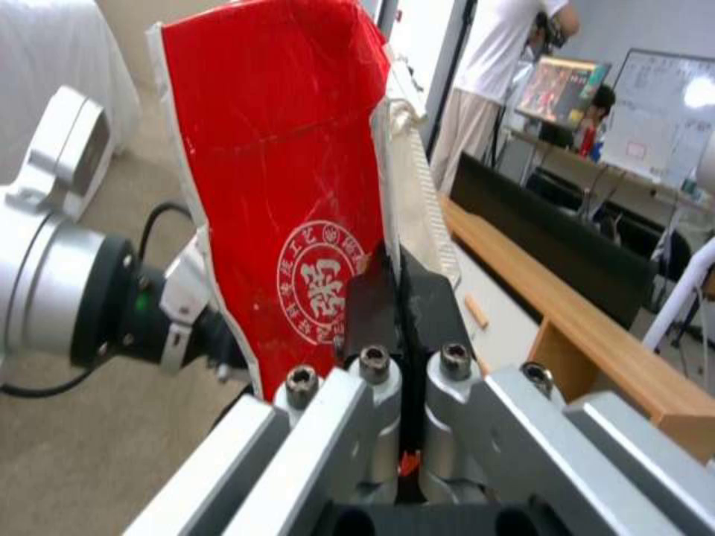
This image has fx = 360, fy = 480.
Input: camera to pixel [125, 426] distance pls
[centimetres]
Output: ~76 centimetres.
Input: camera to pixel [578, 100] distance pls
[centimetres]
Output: ~241 centimetres.
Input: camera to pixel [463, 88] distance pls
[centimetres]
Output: ~218 centimetres.
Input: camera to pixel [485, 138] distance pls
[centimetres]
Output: ~221 centimetres.
